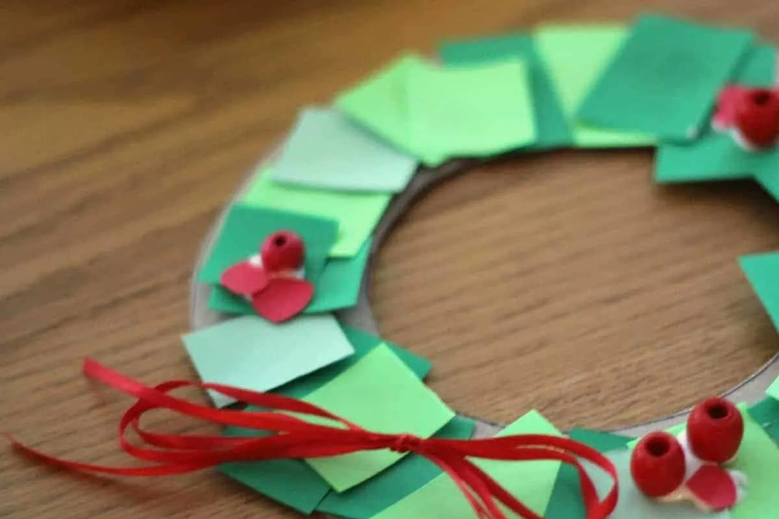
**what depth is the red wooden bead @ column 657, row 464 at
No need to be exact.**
Around 37 cm.

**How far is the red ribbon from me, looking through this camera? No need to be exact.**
Around 39 cm.

